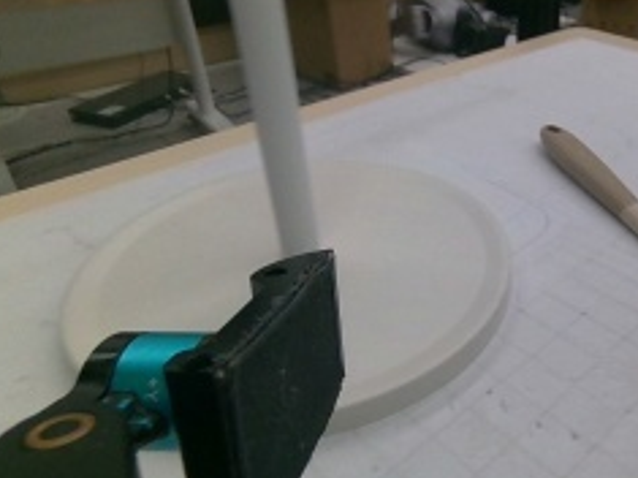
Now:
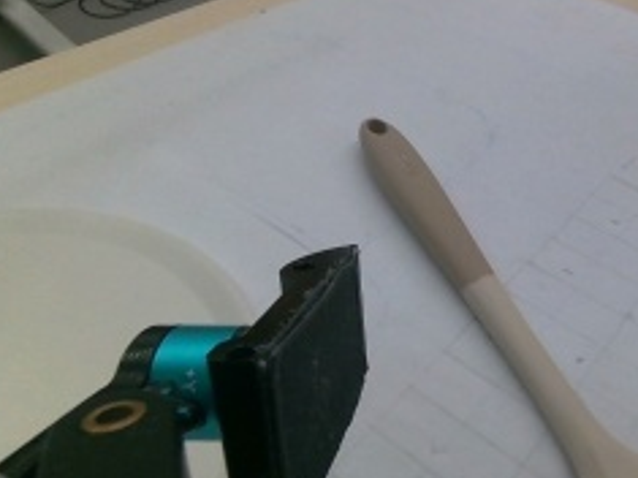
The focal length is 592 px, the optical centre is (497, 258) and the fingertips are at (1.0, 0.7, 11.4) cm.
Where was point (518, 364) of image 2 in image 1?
out of view
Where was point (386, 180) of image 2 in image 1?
[561, 159]
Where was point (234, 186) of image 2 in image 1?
[459, 162]
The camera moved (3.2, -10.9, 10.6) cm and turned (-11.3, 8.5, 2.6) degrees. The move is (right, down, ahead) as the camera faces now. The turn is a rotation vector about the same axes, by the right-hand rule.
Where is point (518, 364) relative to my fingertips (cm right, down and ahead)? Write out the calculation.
Match in image 1: out of view, so can't triangulate
Estimated depth ≈ 21.6 cm
Right of the camera = (x - centre x) · depth / focal length = (518 - 497) · 21.6 / 592 = 0.8 cm
Down from the camera = (y - centre y) · depth / focal length = (364 - 258) · 21.6 / 592 = 3.9 cm
Offset = (right, down, depth) - fingertips = (0.8, 3.9, 21.6) - (1.0, 0.7, 11.4) = (-0.2, 3.2, 10.2) cm
Between the fingers? no
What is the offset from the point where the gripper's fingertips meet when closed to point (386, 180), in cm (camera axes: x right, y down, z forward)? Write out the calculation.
Match in image 1: (561, 159)
Lens distortion: small
With the camera's turn undone = (561, 159) rotated by (11.3, -8.5, -2.6) degrees = (466, 33)
Disparity in y = 33 - 180 = -147 px
Pixels from centre = 33 - 258 = -225 px
Depth = (focal length · move down - pixels from centre · move ahead) / disparity = (592 · (-10.9) - (-225) · 10.6) / (-147) = (-6452.8 - (-2385)) / (-147) = -4067.8 / (-147) = 27.7 cm
Right of the camera = (x - centre x) · depth / focal length = (386 - 497) · 27.7 / 592 = -5.2 cm
Down from the camera = (y - centre y) · depth / focal length = (180 - 258) · 27.7 / 592 = -3.6 cm
Offset = (right, down, depth) - fingertips = (-5.2, -3.6, 27.7) - (1.0, 0.7, 11.4) = (-6.2, -4.3, 16.3) cm
Between the fingers? no
